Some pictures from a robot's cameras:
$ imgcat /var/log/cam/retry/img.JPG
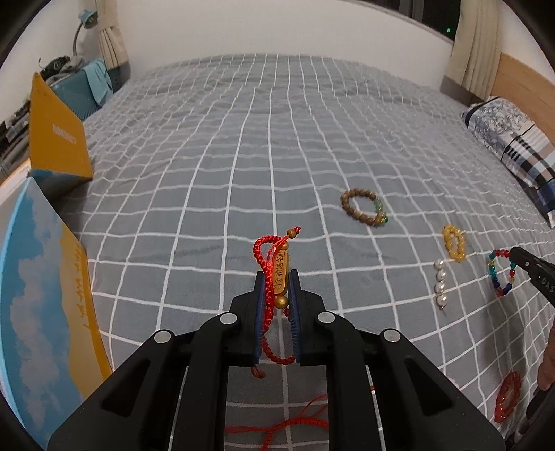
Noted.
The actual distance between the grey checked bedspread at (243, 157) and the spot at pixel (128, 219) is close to 17.8 centimetres.
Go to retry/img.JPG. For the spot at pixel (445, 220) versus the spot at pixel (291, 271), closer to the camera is the spot at pixel (291, 271).
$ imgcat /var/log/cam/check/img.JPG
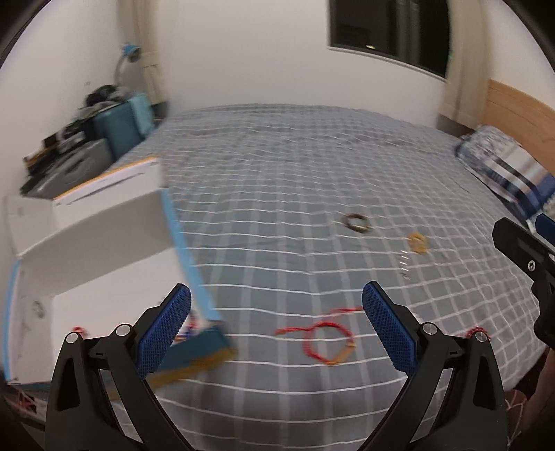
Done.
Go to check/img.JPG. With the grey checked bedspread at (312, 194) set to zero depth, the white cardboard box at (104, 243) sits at -22.6 centimetres.
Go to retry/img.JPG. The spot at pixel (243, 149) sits 30.8 centimetres from the camera.
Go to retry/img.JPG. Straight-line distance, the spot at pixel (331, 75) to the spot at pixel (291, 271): 81.4 centimetres.
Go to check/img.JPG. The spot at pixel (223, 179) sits 55.3 centimetres from the camera.
